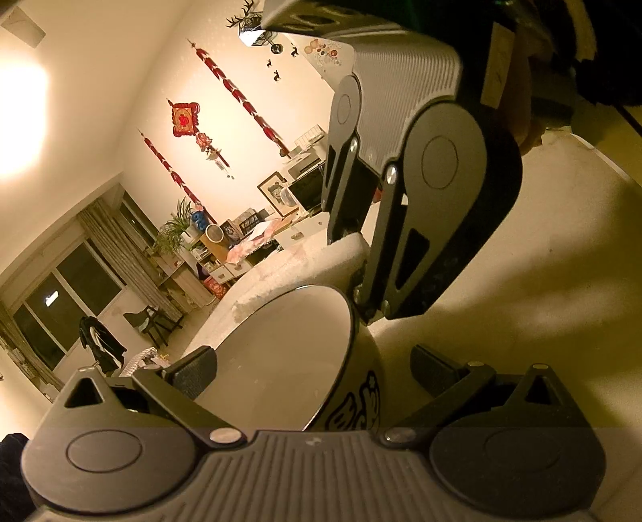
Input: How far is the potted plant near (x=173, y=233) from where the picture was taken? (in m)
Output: The camera sees the potted plant near (x=173, y=233) at a depth of 3.323 metres.
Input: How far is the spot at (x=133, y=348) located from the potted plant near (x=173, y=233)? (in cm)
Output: As the crow flies, the spot at (x=133, y=348) to the potted plant near (x=173, y=233) is 202.8 centimetres.
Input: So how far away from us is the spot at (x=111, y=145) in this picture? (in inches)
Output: The range from the camera to the spot at (x=111, y=145) is 114.3 inches.
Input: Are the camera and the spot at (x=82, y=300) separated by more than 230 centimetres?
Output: yes
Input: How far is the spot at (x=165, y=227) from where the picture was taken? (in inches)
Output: The spot at (x=165, y=227) lies at roughly 133.8 inches from the camera.
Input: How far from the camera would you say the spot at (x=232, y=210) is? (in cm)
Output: Along the camera's viewing axis, the spot at (x=232, y=210) is 306.3 centimetres out.
